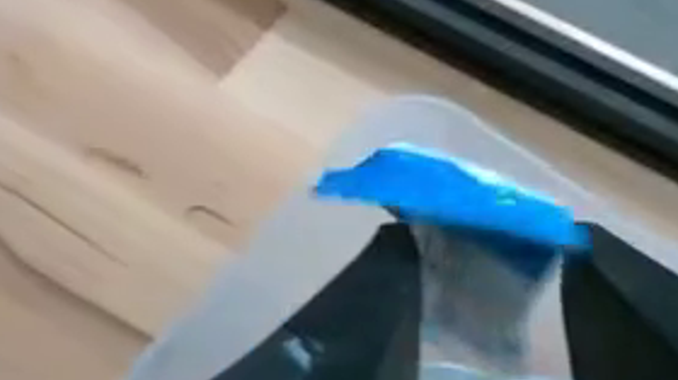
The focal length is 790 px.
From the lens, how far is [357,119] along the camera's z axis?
0.26 metres

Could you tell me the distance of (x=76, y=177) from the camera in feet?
0.83

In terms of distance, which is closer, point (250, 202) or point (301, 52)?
point (250, 202)

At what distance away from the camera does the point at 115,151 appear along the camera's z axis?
0.26 metres

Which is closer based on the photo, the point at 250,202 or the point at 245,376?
the point at 245,376

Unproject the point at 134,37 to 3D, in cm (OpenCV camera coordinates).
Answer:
(-6.9, -5.3, 27.8)

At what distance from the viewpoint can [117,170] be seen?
0.25m

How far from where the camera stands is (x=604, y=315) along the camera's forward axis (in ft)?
0.28

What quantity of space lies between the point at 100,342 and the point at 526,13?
0.17 metres

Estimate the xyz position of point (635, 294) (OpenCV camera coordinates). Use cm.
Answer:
(3.1, 1.1, 8.0)

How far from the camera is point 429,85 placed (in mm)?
271

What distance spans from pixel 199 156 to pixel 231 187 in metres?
0.01

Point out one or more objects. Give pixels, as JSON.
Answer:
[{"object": "blue-and-white candy bar", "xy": [487, 335]}]

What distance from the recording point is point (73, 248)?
24.2 centimetres

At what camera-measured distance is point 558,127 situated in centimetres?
26.2

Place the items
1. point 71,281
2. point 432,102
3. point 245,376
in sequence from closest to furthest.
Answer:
1. point 245,376
2. point 71,281
3. point 432,102

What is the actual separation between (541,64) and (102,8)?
0.15 meters

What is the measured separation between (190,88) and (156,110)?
0.01 metres
